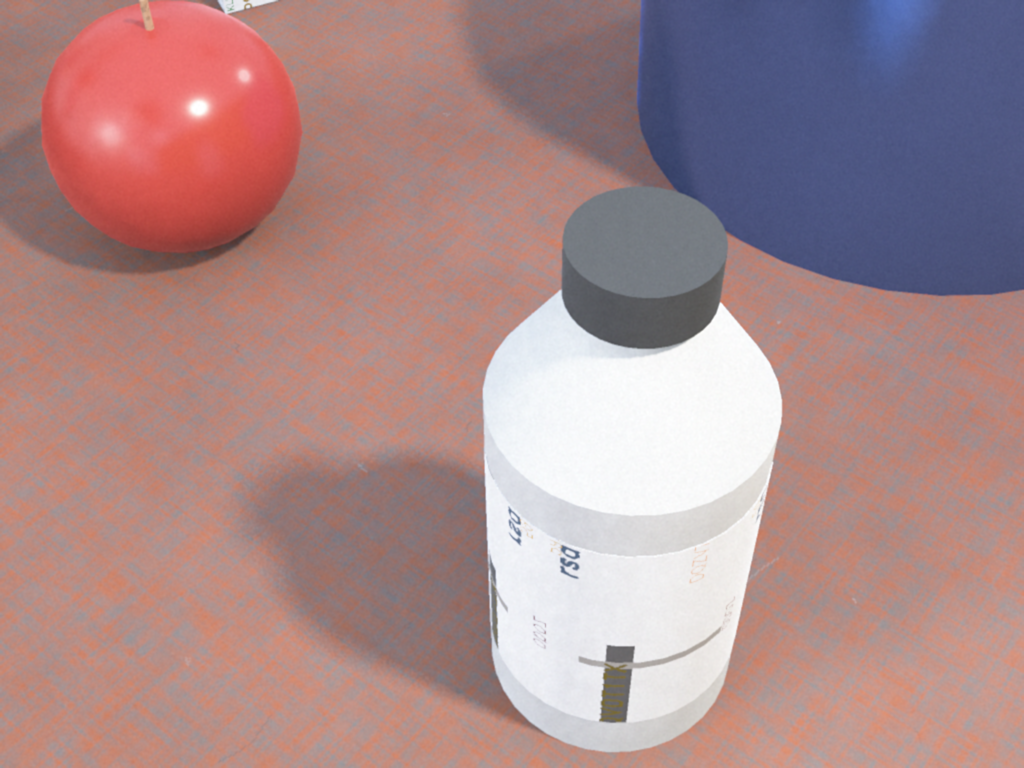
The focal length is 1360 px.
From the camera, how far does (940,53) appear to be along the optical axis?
14.48 inches

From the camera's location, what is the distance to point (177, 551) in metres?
0.37

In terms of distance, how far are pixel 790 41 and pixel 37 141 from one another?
0.891 ft

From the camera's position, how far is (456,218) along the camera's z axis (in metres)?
0.46

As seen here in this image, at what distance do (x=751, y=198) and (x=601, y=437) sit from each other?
204mm

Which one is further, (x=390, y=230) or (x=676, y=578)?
(x=390, y=230)

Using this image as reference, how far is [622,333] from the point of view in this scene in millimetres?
244

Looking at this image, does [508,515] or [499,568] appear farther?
[499,568]

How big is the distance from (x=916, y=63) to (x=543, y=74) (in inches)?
6.95

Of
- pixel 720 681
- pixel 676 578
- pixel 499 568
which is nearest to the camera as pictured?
pixel 676 578

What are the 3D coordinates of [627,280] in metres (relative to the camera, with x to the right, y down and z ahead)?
(0.020, -0.018, 0.240)

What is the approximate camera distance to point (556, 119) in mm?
497

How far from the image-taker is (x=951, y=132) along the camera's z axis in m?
0.39

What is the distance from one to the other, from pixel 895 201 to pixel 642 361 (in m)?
0.19

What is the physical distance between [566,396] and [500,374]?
2.2cm

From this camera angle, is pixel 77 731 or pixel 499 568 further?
pixel 77 731

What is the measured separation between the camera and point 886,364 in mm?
415

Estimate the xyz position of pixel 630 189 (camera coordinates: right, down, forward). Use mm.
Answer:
(22, -37, 256)

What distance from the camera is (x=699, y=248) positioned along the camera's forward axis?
0.24 meters

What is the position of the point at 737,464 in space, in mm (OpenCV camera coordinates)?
(43, 16, 262)

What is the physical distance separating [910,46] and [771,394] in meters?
0.15

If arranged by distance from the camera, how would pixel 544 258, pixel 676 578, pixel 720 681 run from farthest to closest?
pixel 544 258
pixel 720 681
pixel 676 578

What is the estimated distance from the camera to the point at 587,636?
0.29m
